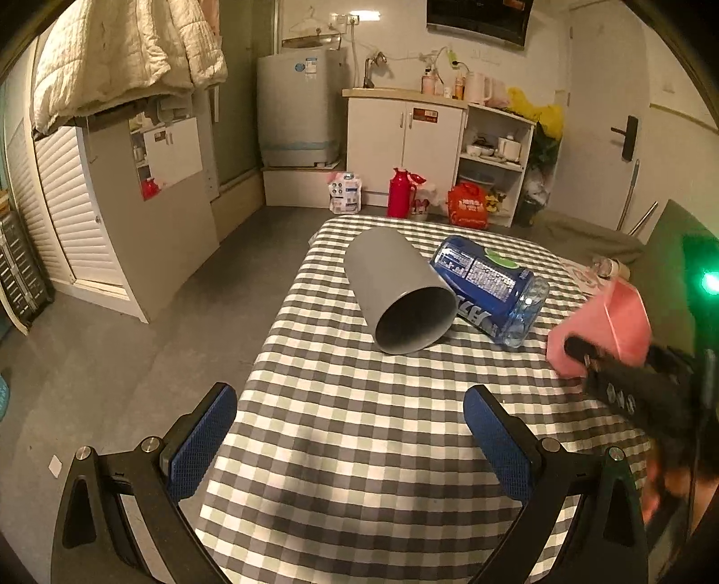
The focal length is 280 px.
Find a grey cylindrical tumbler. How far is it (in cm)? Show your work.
Pixel: (408, 305)
Edge pixels: (370, 229), (428, 345)
Size in the image = sqrt((428 - 370)^2 + (345 - 229)^2) = 130 px
Real size: about 11.4 cm
Distance = focal length * real size / size in the image = 280 * 11.4 / 130 = 24.6 cm
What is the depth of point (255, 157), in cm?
156.5
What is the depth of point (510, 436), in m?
0.070
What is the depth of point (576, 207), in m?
1.220
